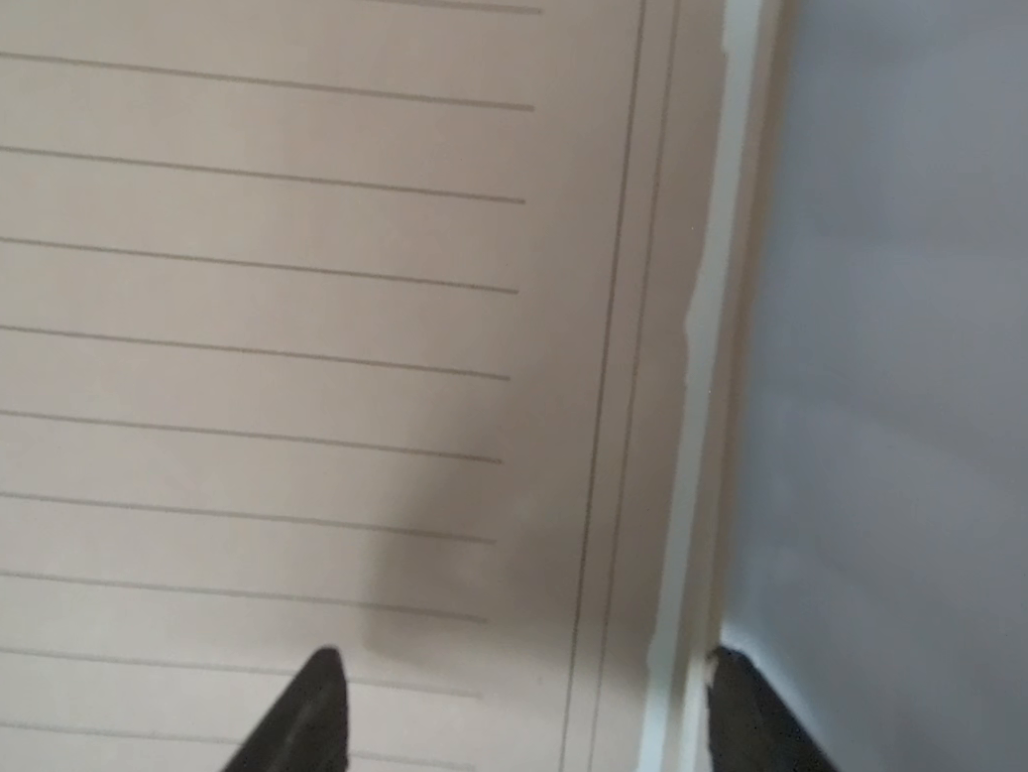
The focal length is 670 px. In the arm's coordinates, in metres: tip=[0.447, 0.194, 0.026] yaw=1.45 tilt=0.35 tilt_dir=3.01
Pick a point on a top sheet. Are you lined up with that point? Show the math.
Top sheet: at (108, 211)
Going straight down, the gripper lands at: (528, 649)
Offset right in the image: about -0.059 m
Offset up in the image: about 0.060 m
Image right, in the arm's axes = (cos(yaw), sin(yaw)) = (cos(1.45), sin(1.45)) = (0.121, 0.993)
Image up, in the arm's axes = (-sin(yaw), cos(yaw)) = (-0.993, 0.121)
Move = offset right * image right + offset up * image up = -0.059 * (0.121, 0.993) + 0.060 * (-0.993, 0.121) = (-0.067, -0.051) m
Goal = tip + move = (0.447, 0.194) + (-0.067, -0.051) = (0.380, 0.143) m
Length of the move = sqrt((-0.067)^2 + (-0.051)^2) = 0.084 m
Lined up (within 0.02 m)? 0.084 >= 0.02, so no
